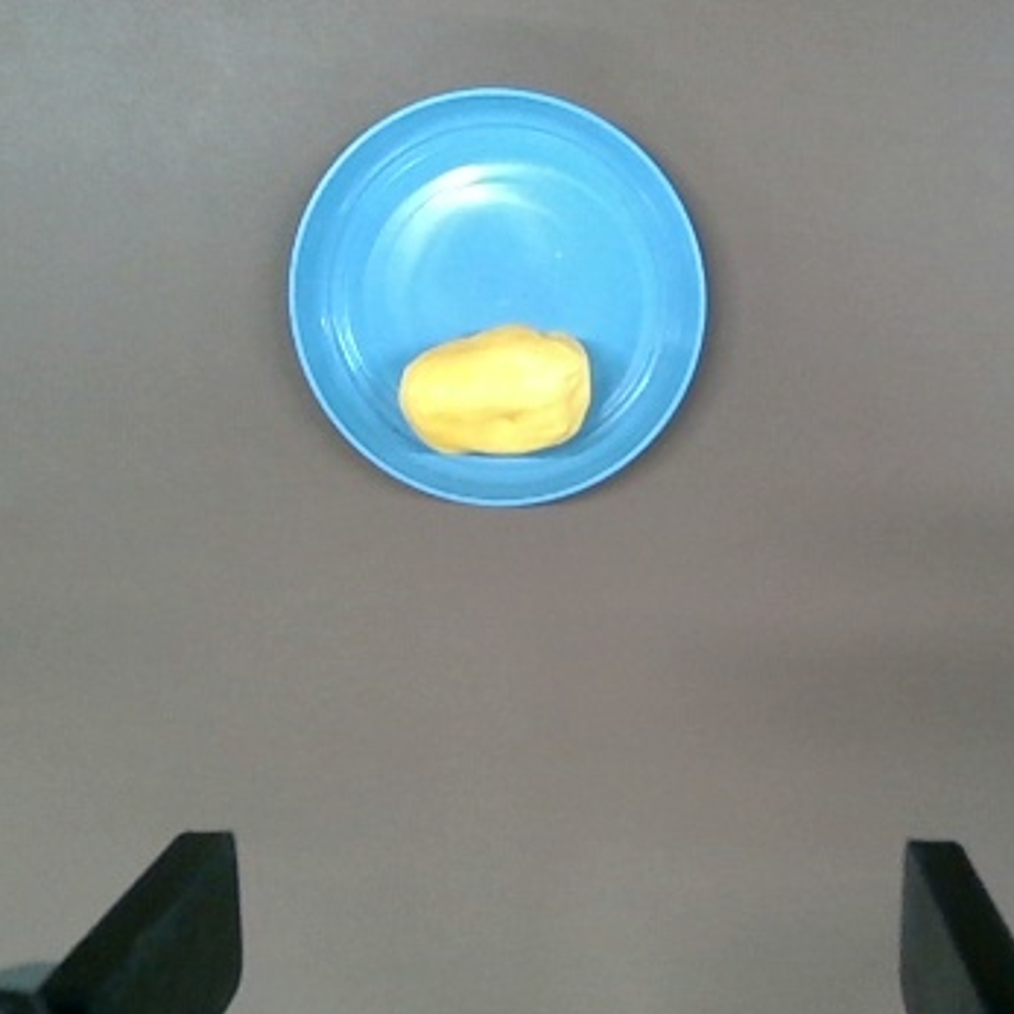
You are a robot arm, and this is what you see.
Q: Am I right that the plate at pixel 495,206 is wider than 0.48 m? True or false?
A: False
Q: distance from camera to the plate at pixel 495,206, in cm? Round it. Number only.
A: 55
